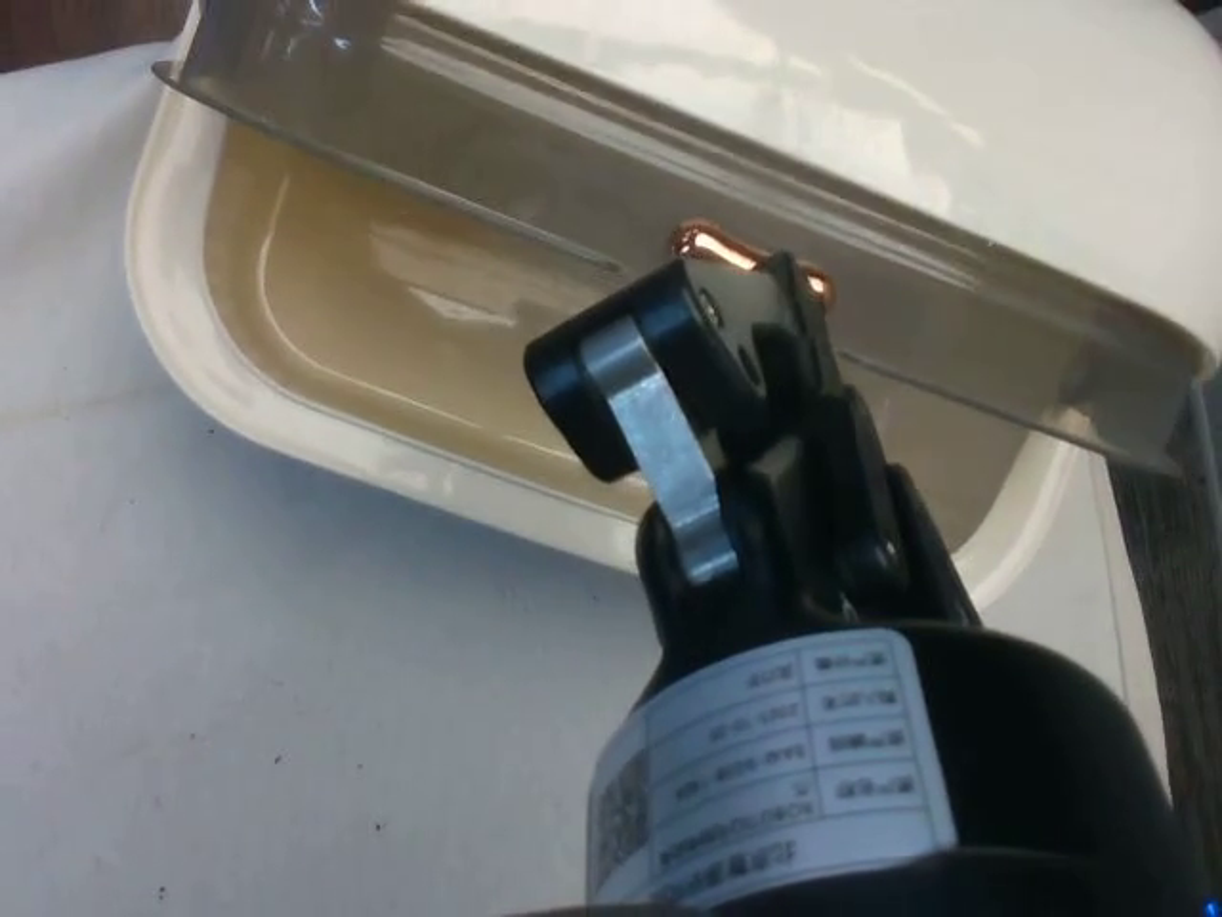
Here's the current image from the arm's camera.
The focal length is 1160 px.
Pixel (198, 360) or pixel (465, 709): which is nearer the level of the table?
pixel (465, 709)
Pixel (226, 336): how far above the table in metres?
about 0.142 metres
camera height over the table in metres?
about 0.538 metres
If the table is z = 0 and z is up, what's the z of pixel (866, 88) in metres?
about 0.255 metres
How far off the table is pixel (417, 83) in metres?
about 0.238 metres
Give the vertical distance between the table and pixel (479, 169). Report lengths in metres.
about 0.229 metres
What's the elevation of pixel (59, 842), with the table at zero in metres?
about 0.000 metres
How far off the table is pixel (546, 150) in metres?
about 0.238 metres
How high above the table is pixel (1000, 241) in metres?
about 0.255 metres
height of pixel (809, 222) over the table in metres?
about 0.247 metres
